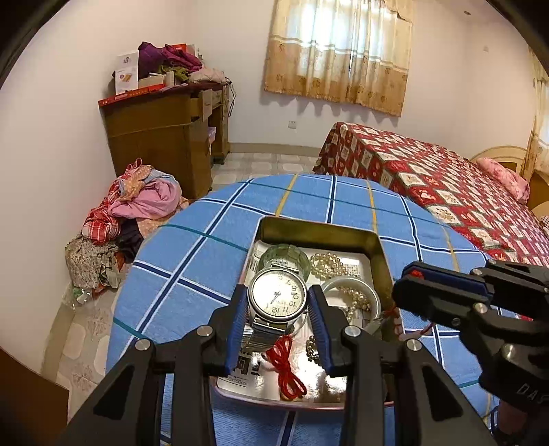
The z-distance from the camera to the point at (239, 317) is 9 centimetres.
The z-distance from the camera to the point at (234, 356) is 7 centimetres.
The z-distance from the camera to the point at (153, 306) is 18 centimetres.
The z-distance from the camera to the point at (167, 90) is 74 centimetres.
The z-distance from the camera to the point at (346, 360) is 7 centimetres.
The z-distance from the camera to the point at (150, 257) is 23 centimetres.
